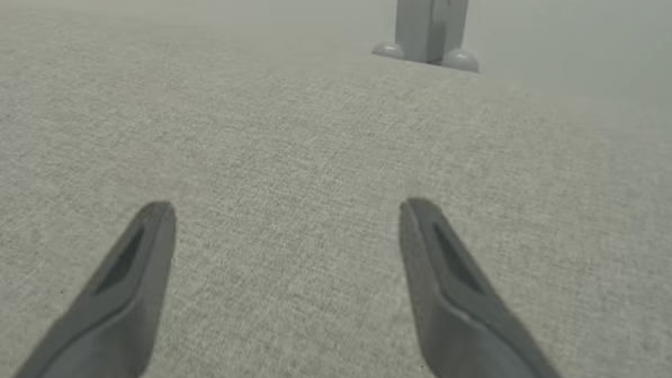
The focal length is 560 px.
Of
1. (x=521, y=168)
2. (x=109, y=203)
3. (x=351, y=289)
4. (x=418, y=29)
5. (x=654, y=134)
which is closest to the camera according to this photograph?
(x=351, y=289)

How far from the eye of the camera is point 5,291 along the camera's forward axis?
0.491 feet

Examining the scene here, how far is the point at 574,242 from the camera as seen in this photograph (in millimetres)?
175

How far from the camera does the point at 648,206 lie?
0.633 ft

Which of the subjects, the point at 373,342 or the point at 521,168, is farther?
the point at 521,168

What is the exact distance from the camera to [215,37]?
0.328m

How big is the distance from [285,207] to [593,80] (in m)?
0.473

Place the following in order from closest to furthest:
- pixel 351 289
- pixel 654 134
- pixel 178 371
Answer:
pixel 178 371
pixel 351 289
pixel 654 134

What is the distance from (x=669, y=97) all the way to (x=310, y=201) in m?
0.479

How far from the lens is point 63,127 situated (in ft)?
0.731

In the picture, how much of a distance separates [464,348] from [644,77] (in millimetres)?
545

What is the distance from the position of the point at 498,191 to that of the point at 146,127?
0.456ft

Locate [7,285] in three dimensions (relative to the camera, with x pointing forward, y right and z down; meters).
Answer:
(0.152, -0.095, 0.028)

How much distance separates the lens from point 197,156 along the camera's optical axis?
0.207 meters

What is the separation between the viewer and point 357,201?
0.187 metres

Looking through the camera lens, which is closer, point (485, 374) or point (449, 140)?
point (485, 374)

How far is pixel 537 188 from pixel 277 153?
9.3 cm

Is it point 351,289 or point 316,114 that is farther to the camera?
point 316,114

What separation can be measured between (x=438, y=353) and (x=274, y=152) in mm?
138

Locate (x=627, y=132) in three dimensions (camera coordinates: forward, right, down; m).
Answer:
(0.236, 0.118, -0.023)

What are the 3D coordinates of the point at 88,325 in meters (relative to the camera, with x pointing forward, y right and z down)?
(0.073, -0.034, 0.019)

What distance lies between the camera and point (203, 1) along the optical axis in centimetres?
69.1

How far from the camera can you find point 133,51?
306 millimetres
